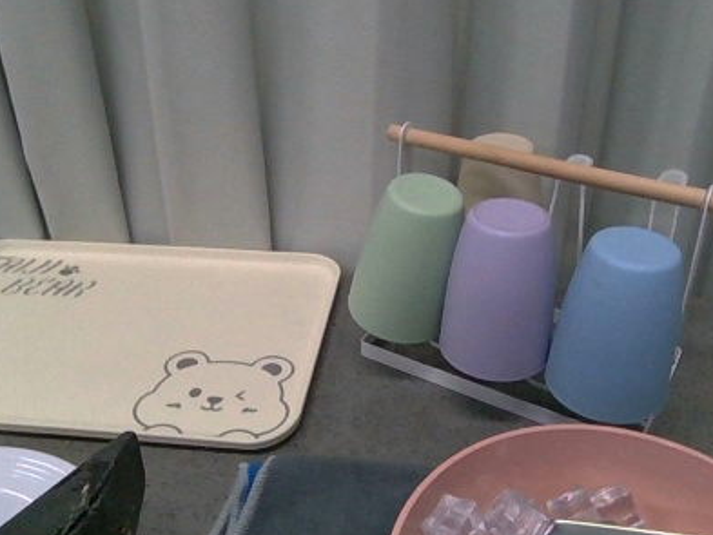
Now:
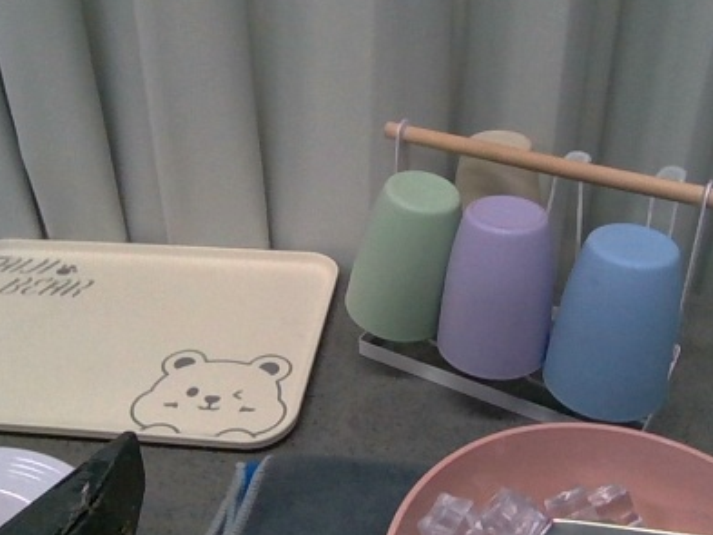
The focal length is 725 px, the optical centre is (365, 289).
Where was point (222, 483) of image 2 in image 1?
[225, 483]
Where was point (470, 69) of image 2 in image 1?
[473, 72]
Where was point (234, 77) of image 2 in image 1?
[238, 78]
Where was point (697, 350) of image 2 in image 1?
[698, 353]
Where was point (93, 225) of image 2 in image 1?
[96, 226]
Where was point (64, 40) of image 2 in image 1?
[68, 41]
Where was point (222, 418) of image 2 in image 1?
[224, 418]
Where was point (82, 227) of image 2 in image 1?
[85, 228]
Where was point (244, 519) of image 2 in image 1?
[247, 519]
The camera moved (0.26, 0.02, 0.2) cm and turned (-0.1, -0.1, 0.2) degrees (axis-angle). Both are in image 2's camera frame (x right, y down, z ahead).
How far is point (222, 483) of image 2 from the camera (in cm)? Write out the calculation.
Match in image 1: (225, 483)
Lens distortion: small
Without the rotation = (225, 483) rotated by (0.1, 0.1, -0.2) degrees = (227, 482)
Shift in x = 227 - 222 = 5 px, too small to triangulate
Depth by eye ~ 47.6 cm
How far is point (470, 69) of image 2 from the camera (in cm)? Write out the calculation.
Match in image 1: (473, 72)
Lens distortion: small
Without the rotation = (473, 72) rotated by (0.1, 0.1, -0.2) degrees = (474, 70)
Shift in x = 474 - 470 = 4 px, too small to triangulate
Depth by eye ~ 63.6 cm
